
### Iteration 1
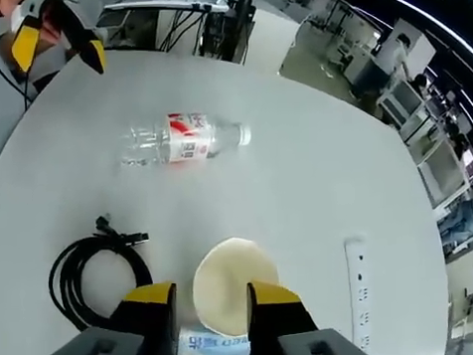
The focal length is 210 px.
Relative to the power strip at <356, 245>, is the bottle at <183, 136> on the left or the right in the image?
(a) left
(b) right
a

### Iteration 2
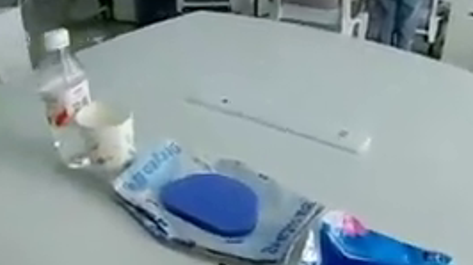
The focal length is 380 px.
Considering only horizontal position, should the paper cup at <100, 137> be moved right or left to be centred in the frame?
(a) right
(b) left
a
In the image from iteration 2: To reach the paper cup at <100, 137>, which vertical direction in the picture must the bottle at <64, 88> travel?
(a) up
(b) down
b
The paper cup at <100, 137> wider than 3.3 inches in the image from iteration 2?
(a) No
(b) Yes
a
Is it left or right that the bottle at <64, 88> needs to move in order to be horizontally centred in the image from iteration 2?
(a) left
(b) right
b
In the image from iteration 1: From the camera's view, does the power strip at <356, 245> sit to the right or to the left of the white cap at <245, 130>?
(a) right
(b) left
a
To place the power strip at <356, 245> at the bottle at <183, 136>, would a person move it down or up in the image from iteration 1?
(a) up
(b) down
a
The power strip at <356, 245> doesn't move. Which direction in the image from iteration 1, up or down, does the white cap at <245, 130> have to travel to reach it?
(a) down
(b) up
a
